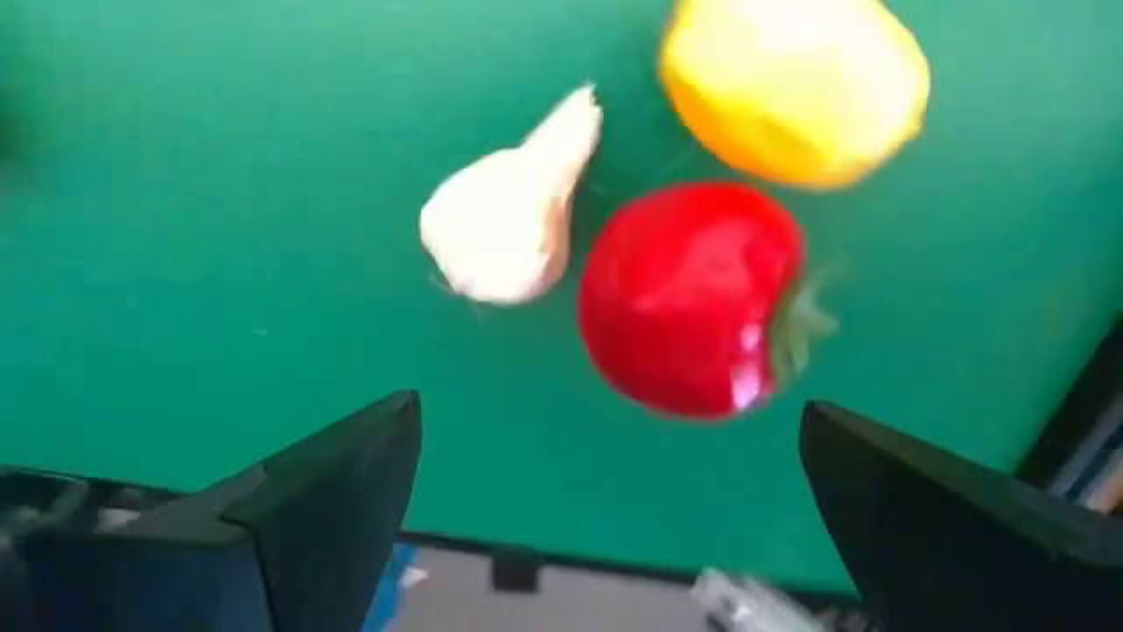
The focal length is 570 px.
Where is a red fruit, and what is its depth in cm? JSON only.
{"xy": [695, 260], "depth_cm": 14.2}
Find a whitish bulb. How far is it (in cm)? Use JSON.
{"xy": [497, 209], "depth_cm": 16.3}
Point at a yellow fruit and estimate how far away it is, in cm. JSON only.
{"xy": [793, 76], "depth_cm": 13.2}
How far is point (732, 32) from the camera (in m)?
0.13
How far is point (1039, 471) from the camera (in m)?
0.22
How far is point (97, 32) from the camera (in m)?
0.18
